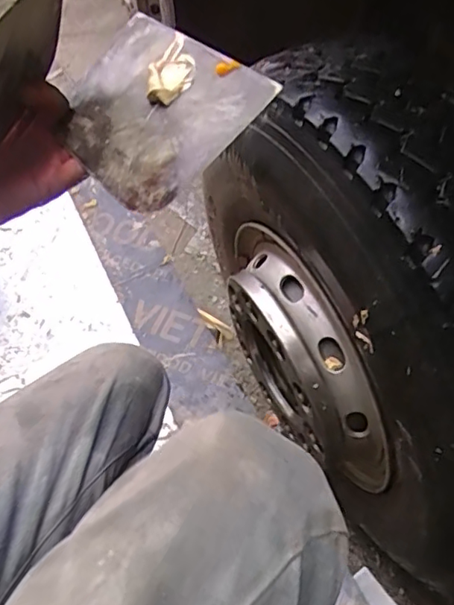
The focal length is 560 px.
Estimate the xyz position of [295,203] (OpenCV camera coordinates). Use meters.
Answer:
(0.096, -0.139, 0.799)

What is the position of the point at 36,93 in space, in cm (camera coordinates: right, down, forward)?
(-13.9, -15.2, 41.0)

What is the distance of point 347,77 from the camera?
0.754m

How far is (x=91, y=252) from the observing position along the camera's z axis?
0.987 metres

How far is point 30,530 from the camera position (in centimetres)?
48.5

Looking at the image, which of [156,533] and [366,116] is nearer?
[156,533]

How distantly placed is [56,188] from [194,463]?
0.722 ft

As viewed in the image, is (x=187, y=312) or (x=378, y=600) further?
(x=187, y=312)

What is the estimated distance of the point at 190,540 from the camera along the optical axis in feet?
0.963

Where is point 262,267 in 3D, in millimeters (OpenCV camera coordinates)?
(66, -64, 1046)

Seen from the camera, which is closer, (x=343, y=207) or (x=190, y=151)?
(x=190, y=151)

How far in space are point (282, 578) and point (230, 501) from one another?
0.049m

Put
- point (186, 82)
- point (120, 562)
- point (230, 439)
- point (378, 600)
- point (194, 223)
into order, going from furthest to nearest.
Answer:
point (194, 223)
point (378, 600)
point (186, 82)
point (230, 439)
point (120, 562)

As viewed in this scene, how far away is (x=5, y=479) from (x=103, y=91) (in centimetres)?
34.2

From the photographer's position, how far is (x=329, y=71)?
76.8cm

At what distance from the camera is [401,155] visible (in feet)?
2.205

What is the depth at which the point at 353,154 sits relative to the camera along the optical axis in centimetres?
68.6

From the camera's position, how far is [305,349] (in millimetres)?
917

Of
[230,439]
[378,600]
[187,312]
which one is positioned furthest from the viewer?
[187,312]

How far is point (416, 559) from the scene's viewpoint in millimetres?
984

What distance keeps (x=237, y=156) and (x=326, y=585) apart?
2.310 ft

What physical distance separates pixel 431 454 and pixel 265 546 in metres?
0.510

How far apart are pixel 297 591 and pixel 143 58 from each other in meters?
0.368
